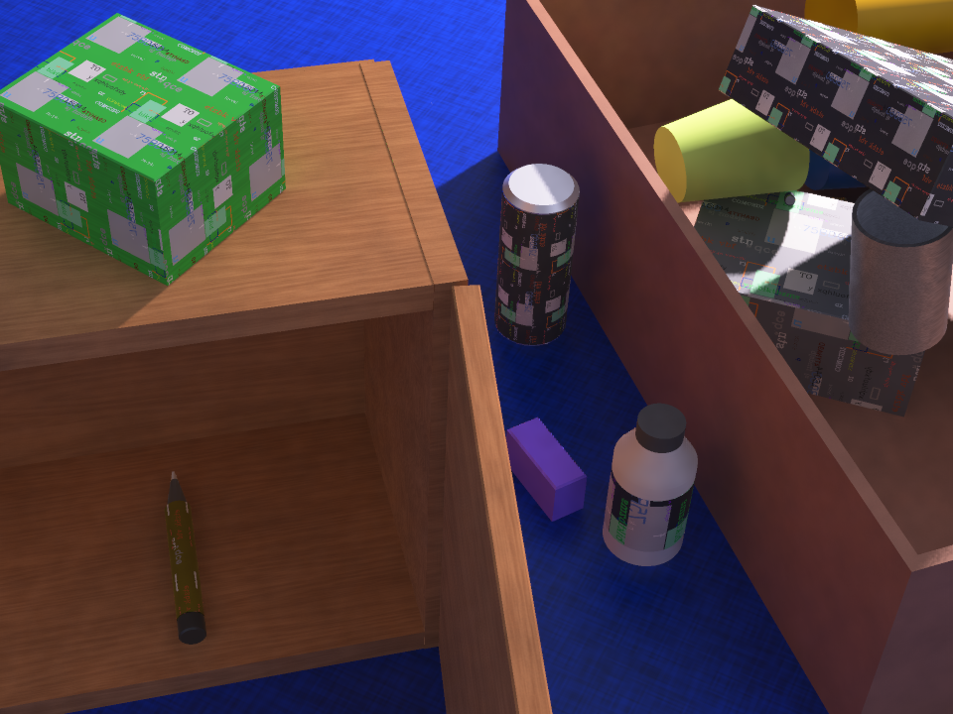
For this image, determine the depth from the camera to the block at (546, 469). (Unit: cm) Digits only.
110.5
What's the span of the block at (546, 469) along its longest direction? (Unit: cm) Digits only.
6.9
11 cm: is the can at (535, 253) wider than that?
Nope
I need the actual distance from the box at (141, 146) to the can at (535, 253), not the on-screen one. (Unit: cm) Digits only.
42.7
